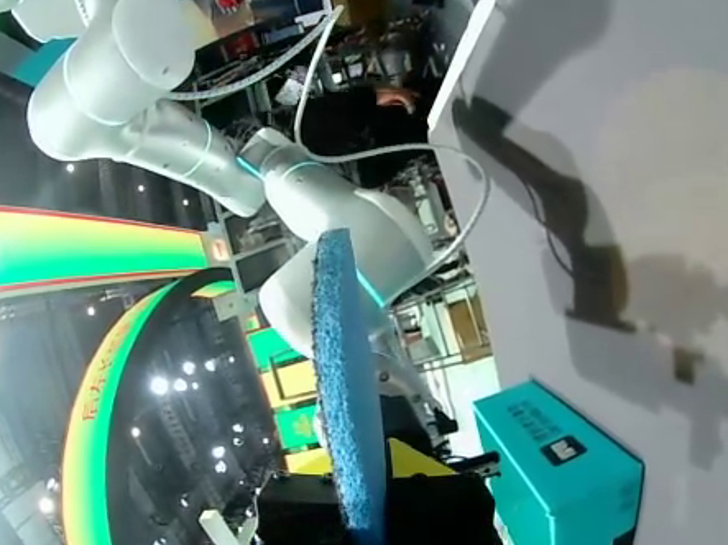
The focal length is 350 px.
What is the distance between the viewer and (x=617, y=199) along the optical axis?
274 mm

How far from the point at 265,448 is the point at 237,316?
9.832 feet

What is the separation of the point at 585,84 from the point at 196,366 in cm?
685.4

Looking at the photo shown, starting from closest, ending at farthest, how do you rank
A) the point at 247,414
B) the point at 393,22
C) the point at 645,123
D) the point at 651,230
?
the point at 645,123 → the point at 651,230 → the point at 393,22 → the point at 247,414

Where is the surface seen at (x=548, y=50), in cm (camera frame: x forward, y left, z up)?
(28.9, -19.4, 25.7)

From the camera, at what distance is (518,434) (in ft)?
1.514

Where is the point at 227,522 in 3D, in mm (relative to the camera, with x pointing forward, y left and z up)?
(4906, 2700, -4555)

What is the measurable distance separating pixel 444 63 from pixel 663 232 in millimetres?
2570

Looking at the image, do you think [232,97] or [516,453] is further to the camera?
[232,97]

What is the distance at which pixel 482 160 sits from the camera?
601mm

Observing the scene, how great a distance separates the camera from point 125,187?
502.7cm

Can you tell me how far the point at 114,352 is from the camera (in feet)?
12.506

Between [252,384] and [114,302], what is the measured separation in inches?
136.40

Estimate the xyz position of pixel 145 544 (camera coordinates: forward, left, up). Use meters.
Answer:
(2.974, 3.196, -3.584)

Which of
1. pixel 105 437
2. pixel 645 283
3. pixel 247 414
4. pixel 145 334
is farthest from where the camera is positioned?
pixel 247 414

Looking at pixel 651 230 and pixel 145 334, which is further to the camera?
pixel 145 334

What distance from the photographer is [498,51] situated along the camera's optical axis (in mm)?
391

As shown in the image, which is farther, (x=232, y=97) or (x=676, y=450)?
(x=232, y=97)

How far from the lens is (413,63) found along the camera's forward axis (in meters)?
2.700

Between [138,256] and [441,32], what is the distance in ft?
16.407

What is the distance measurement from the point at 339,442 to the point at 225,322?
750.6 cm

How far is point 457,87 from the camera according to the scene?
0.590 m

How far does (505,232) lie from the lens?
0.598 meters
